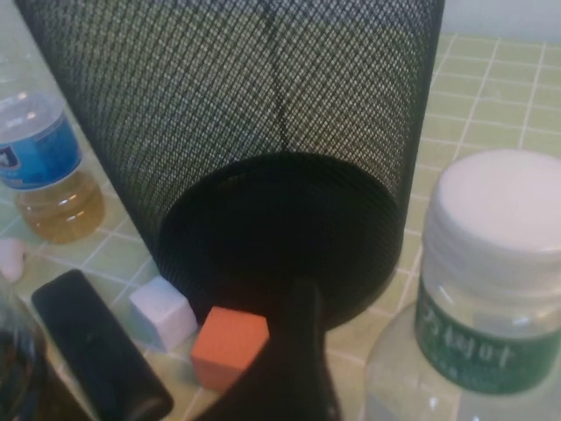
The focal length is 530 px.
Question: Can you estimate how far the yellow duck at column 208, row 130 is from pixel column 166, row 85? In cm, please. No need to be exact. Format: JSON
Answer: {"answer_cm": null}

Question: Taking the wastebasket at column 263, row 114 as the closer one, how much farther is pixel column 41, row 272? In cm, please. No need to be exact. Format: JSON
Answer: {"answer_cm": 17}

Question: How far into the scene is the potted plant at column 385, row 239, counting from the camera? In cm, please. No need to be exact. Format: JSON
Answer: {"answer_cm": null}

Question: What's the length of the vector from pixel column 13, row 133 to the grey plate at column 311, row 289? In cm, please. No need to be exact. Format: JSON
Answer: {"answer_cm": null}

